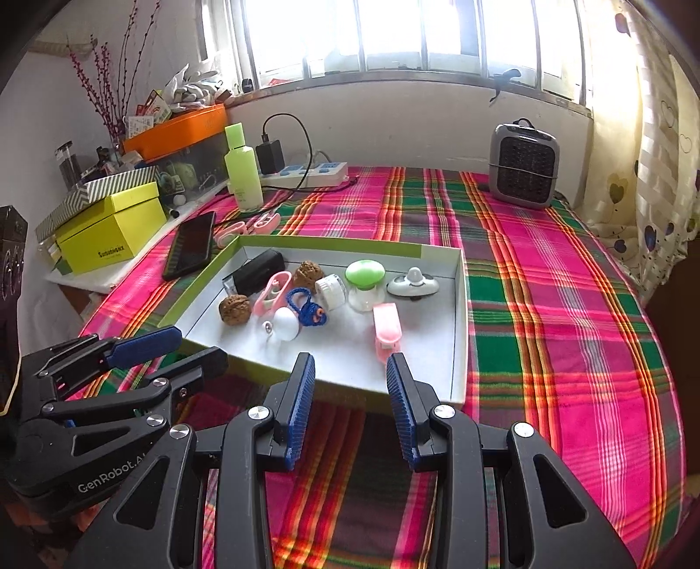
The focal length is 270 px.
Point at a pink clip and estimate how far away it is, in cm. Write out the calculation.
Pixel: (273, 297)
Edge pixels: (265, 313), (289, 272)
Apparent size = √((289 − 265)² + (313 − 272)²) = 48 px
Physical size ≈ 4.5 cm
Depth = focal length × physical size ÷ apparent size = 270 × 4.5 ÷ 48 = 25.3 cm
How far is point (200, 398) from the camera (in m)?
0.18
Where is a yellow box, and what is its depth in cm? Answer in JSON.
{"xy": [122, 228], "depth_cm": 34.7}
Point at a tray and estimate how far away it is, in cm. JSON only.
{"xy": [433, 323], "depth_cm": 21.2}
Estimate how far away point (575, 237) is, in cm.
29.0
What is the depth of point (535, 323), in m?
0.19
